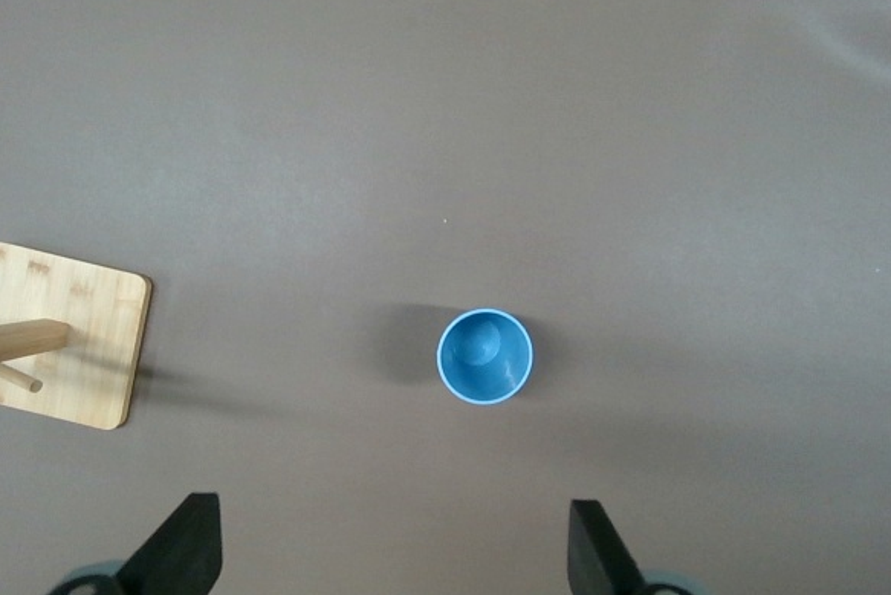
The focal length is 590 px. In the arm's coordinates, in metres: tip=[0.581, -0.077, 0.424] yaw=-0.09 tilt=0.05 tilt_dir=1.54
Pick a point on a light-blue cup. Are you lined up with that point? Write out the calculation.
Light-blue cup: pixel (483, 347)
Where the gripper would land: (424, 355)
Error right in the picture ≈ 0.059 m
Error up in the picture ≈ 0.007 m
Picture right, in the arm's axes = (cos(yaw), sin(yaw)) = (cos(-0.09), sin(-0.09)) = (0.996, -0.090)
Picture up, in the arm's axes = (-sin(yaw), cos(yaw)) = (0.090, 0.996)
Move = error right · picture right + error up · picture up = 0.059 · (0.996, -0.090) + 0.007 · (0.090, 0.996) = (0.059, 0.002) m
Goal = tip + move = (0.581, -0.077) + (0.059, 0.002) = (0.640, -0.075) m
Distance to move = √(0.059² + 0.002²) = 0.059 m
Lined up (within 0.02 m)? 0.059 ≥ 0.02, so no
